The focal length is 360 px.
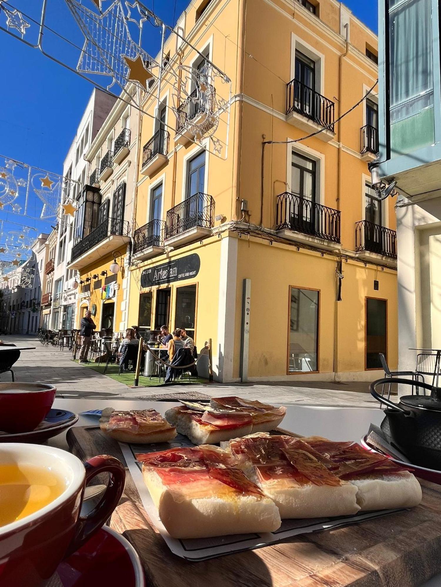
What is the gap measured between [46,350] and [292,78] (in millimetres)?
15120

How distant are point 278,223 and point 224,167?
2045 millimetres

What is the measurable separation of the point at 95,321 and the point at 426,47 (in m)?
16.5

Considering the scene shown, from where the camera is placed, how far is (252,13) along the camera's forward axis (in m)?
9.42

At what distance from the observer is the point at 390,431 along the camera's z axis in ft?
2.84

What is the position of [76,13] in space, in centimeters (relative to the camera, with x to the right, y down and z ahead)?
(-171, -334, 430)

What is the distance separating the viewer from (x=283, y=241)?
9.60 metres

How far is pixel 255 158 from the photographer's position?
30.7 feet

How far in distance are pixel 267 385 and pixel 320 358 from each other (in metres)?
2.50

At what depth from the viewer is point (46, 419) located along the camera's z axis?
961 mm

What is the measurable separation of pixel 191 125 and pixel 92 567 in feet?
31.1

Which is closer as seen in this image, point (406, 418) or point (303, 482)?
point (303, 482)

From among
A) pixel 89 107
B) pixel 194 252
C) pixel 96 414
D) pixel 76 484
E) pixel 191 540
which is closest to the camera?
pixel 76 484

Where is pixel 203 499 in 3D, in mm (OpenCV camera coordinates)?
(-25, 307, 538)

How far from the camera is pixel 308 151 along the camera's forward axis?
10445 millimetres

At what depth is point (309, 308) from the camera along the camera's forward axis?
33.4 feet

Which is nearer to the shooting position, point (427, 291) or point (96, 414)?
point (96, 414)

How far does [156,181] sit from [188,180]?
7.00 feet

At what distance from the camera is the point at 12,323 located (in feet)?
181

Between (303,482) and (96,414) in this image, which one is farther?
(96,414)

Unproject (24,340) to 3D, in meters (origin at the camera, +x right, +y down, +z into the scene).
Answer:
(-14.52, 3.50, 26.80)

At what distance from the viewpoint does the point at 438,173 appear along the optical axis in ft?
16.2

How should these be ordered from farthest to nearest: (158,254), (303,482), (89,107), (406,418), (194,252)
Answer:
1. (89,107)
2. (158,254)
3. (194,252)
4. (406,418)
5. (303,482)
